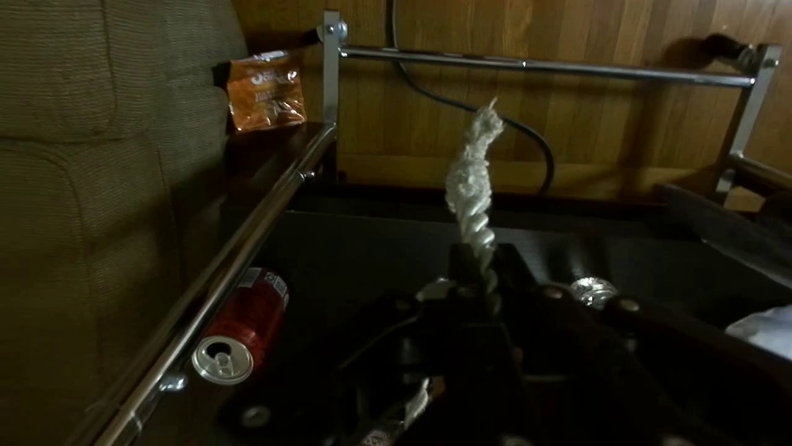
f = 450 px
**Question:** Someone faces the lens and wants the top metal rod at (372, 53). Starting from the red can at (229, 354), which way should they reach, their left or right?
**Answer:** Left

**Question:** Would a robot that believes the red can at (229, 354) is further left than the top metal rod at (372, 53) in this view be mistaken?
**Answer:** No

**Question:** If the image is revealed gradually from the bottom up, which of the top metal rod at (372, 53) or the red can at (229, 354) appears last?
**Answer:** The top metal rod

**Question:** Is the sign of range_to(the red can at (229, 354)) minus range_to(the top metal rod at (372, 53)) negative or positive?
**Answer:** Negative

